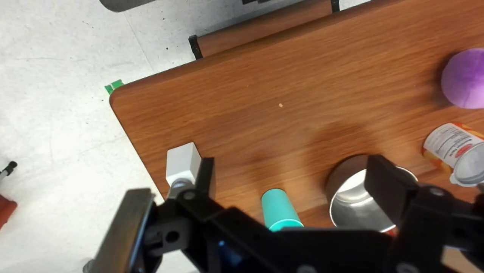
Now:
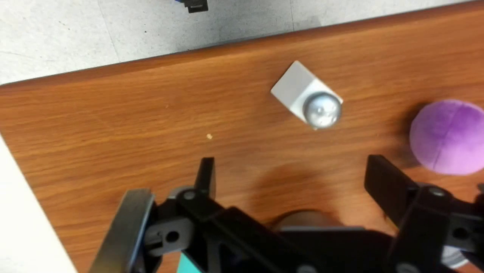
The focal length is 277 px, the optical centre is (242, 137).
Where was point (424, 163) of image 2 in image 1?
[455, 103]
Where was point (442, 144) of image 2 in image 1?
[471, 86]
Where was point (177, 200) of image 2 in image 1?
on the gripper
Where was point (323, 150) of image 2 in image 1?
[371, 103]
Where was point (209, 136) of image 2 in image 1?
[280, 105]
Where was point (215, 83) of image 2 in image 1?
[284, 62]
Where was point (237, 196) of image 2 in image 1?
[301, 151]
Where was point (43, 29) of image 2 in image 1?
[69, 31]
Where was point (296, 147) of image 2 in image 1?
[349, 104]
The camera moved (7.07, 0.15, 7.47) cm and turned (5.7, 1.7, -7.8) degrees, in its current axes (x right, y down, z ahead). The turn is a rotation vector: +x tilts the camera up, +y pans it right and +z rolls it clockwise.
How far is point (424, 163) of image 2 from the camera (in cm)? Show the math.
In image 1: (455, 103)
Lens distortion: small
With the camera's turn undone = (455, 103) rotated by (-5.7, -1.7, 7.8) degrees = (443, 159)
Shift in x = 443 - 424 = 19 px
Pixels from centre = 443 - 242 = 201 px
Depth = (focal length × move right - pixels from centre × move ahead) / shift = (277 × 7.07 - 201 × 7.47) / 19 = (1958.39 - 1501.47) / 19 = 456.92 / 19 = 24.0 cm
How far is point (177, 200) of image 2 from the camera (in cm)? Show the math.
In image 1: it moves with the camera, so can't triangulate
Depth ≈ 11.2 cm
